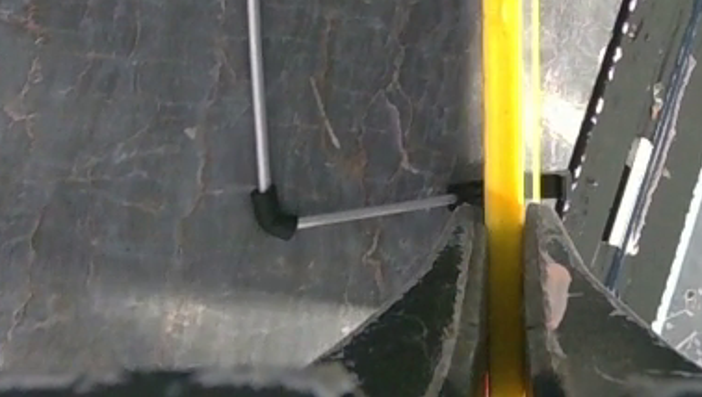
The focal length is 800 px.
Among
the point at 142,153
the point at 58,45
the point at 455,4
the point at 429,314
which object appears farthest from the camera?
the point at 455,4

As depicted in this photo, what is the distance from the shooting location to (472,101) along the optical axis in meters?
0.405

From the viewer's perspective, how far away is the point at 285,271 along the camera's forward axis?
368 millimetres

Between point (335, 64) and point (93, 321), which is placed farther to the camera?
point (335, 64)

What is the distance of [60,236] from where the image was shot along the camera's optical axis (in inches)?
12.54

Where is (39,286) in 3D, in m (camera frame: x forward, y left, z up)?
(0.319, 0.108, -0.030)

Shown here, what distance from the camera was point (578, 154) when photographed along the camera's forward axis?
1.482ft

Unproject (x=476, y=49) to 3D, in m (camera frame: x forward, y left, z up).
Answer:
(0.399, -0.063, 0.075)

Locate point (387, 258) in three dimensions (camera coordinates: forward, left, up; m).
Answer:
(0.396, -0.019, -0.029)

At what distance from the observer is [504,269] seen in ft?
0.359

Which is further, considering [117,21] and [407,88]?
[407,88]

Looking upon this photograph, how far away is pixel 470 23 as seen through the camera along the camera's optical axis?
0.394m

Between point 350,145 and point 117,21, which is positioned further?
point 350,145

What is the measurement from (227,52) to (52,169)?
7.6 centimetres

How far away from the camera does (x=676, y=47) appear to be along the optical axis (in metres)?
0.480

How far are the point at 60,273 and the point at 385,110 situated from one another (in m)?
0.148

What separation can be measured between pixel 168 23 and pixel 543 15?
0.652ft

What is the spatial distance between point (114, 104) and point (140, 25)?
0.031m

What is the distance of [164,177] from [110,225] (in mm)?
26

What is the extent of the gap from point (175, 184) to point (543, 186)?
0.667 feet

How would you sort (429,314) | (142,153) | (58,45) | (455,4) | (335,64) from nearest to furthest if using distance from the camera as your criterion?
(429,314), (58,45), (142,153), (335,64), (455,4)

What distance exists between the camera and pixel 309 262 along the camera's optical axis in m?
0.374

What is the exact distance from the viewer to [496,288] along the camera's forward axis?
0.102 m
